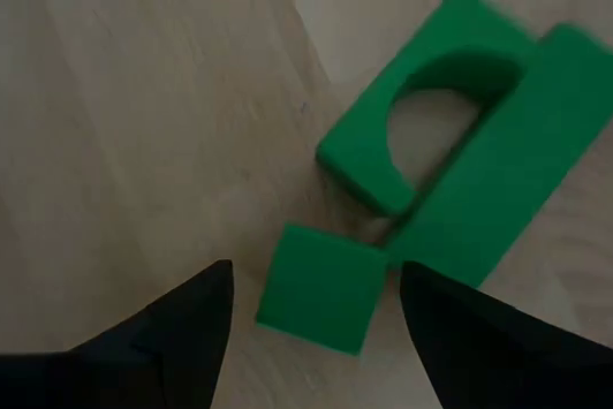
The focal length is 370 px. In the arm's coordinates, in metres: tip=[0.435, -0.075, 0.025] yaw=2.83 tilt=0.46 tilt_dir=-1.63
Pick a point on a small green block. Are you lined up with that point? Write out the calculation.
Small green block: at (318, 287)
Where the gripper would land: (321, 275)
Error right in the picture ≈ -0.001 m
Error up in the picture ≈ -0.003 m
Picture right, in the arm's axes = (cos(yaw), sin(yaw)) = (cos(2.83), sin(2.83)) = (-0.952, 0.307)
Picture up, in the arm's axes = (-sin(yaw), cos(yaw)) = (-0.307, -0.952)
Move = error right · picture right + error up · picture up = -0.001 · (-0.952, 0.307) + (-0.003) · (-0.307, -0.952) = (0.002, 0.003) m
New position = tip + move = (0.435, -0.075) + (0.002, 0.003) = (0.437, -0.072) m
Distance to move = √(0.002² + 0.003²) = 0.004 m
Lined up (within 0.02 m)? 0.004 < 0.02, so yes
